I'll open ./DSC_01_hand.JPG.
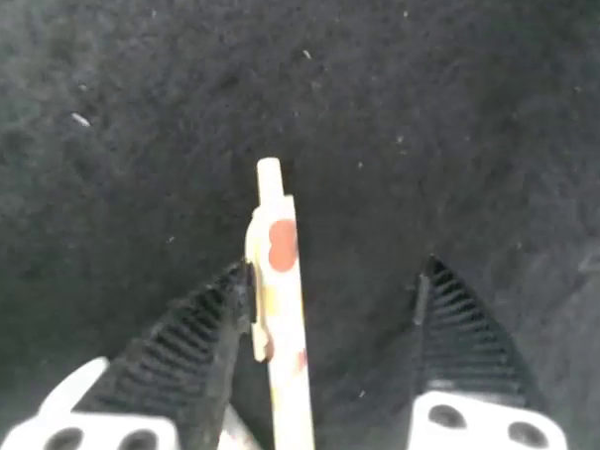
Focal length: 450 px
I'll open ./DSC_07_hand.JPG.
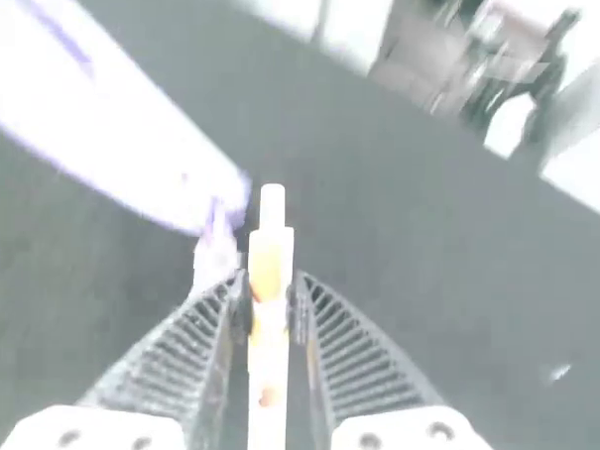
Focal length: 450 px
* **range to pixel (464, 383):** 31.9 cm
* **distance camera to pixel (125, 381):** 8.9 cm
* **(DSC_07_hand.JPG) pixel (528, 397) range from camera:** 32.4 cm
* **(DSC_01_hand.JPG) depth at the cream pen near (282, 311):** 11.9 cm
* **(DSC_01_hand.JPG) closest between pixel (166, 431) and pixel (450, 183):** Pixel (166, 431)
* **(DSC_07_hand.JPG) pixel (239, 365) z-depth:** 29.5 cm
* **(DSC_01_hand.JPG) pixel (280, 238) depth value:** 11.7 cm
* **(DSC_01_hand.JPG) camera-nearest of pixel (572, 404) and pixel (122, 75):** Pixel (122, 75)
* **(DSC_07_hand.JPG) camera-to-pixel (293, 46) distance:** 38.6 cm
